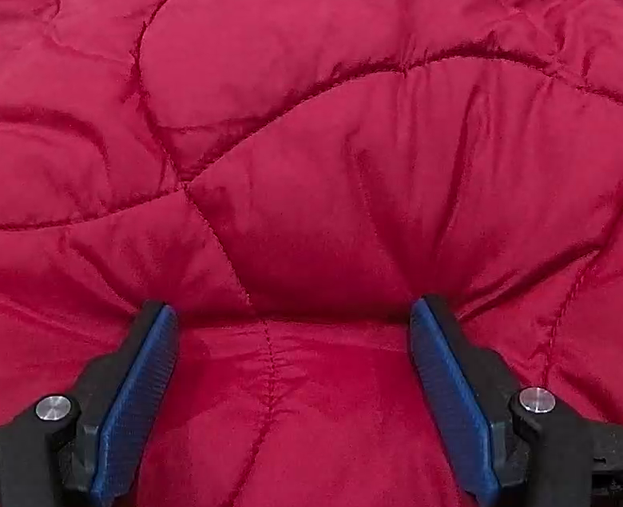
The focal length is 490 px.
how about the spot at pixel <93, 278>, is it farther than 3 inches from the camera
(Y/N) Y
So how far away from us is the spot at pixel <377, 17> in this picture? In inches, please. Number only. 5
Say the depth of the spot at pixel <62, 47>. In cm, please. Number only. 15
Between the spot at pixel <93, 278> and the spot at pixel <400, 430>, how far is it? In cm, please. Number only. 8
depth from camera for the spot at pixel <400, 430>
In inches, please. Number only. 4
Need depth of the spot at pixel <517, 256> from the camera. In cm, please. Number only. 12
